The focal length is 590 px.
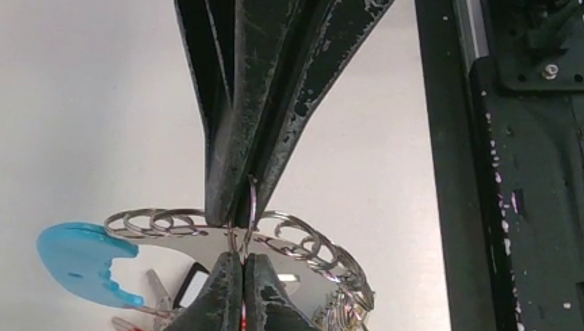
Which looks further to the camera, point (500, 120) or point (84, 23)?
point (84, 23)

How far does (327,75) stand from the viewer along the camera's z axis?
0.497 feet

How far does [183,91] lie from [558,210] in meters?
0.270

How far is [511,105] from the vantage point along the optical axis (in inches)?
16.76

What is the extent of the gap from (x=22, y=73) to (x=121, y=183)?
126mm

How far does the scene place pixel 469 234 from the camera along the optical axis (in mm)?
395

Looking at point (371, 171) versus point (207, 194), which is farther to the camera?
point (371, 171)

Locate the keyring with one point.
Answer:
(297, 238)

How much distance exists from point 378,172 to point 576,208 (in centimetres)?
12.9

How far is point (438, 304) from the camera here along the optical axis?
36.5 cm

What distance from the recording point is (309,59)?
0.147 m

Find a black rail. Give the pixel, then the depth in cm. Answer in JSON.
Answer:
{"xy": [514, 140], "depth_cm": 41.3}

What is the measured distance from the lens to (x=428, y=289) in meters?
0.369

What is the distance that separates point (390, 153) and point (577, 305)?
150 mm

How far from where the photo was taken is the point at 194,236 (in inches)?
7.06

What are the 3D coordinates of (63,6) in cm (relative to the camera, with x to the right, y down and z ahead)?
(-18.4, -12.7, 46.3)

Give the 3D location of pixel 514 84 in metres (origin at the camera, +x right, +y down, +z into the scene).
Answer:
(0.155, -0.056, 0.425)

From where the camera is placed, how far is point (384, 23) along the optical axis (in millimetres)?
463

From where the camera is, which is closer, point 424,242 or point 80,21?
point 424,242
